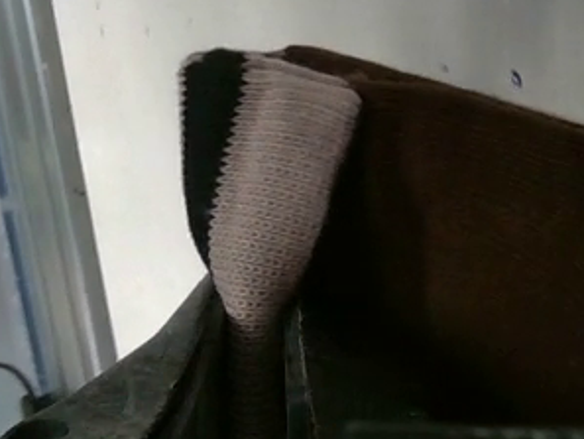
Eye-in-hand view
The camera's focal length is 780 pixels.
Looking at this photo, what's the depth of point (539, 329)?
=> 10.6 cm
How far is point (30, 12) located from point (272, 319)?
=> 17.8 cm
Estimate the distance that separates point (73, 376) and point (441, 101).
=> 23.4 cm
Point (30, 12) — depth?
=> 25.1 cm
